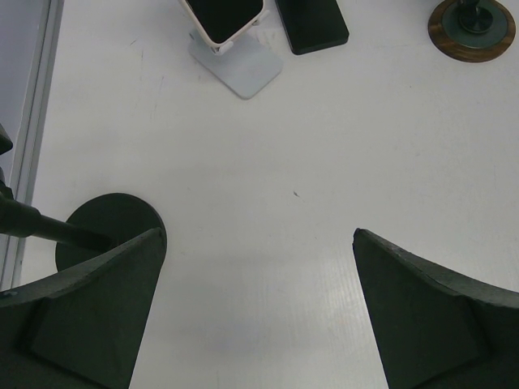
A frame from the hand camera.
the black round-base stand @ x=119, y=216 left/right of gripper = Left
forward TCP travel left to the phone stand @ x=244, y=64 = 27.8 cm
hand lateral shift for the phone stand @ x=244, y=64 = Left: 1.9 cm
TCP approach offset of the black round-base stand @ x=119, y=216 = 10.9 cm
